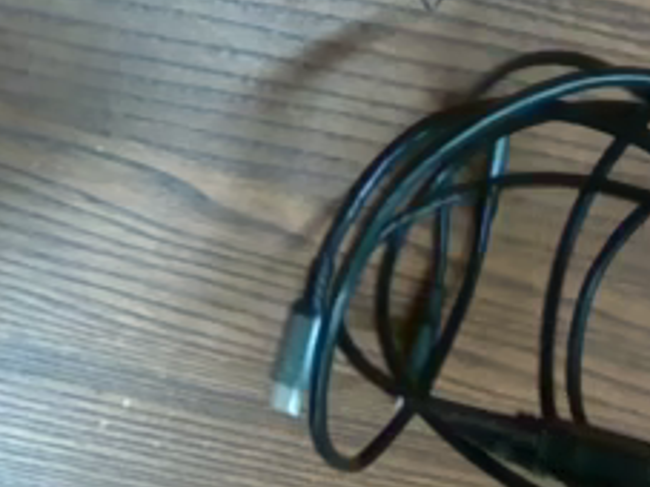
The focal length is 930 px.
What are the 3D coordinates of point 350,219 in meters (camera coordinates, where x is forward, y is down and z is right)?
(0.307, -0.008, 0.008)

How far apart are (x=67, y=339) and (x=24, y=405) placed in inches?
1.05

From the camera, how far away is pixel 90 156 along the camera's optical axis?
0.27m

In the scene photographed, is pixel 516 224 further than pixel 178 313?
Yes

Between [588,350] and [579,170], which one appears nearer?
[579,170]

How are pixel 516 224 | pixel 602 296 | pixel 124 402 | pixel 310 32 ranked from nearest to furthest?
pixel 310 32
pixel 124 402
pixel 516 224
pixel 602 296

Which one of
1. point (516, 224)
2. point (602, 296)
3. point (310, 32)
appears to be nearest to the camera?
point (310, 32)

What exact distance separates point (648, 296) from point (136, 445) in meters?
0.19

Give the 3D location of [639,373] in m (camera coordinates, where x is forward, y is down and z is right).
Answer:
(0.372, 0.048, 0.118)

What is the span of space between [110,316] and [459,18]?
14.6 centimetres

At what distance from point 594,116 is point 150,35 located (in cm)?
14.5

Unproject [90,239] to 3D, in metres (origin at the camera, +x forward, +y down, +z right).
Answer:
(0.283, -0.001, -0.073)

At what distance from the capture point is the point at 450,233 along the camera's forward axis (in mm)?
323

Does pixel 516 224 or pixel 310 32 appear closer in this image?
pixel 310 32

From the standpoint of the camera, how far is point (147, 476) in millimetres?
320

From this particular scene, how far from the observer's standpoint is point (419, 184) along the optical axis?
0.31m

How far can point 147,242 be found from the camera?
0.949 feet

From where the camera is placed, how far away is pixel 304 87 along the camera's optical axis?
288 mm

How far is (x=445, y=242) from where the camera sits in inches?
12.64

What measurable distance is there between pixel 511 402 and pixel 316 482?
0.255ft

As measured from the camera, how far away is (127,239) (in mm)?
287

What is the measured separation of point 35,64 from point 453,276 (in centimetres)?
15.8

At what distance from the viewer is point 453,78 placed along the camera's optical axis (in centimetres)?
30.3
